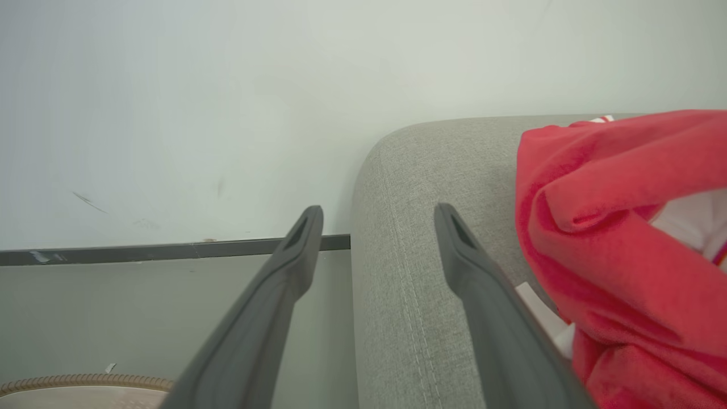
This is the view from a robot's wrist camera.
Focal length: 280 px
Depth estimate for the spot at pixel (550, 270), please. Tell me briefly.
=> About 5.4in from the camera.
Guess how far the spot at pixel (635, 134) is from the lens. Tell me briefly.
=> Looks like 4.8in.
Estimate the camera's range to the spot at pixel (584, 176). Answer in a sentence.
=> That's 4.4in.
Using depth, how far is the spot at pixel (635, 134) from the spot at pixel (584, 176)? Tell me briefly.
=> Roughly 1.7in in a straight line.
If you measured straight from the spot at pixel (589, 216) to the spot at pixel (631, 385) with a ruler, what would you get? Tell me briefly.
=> Approximately 2.7in.
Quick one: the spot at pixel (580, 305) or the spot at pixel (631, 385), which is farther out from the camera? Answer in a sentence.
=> That would be the spot at pixel (580, 305).
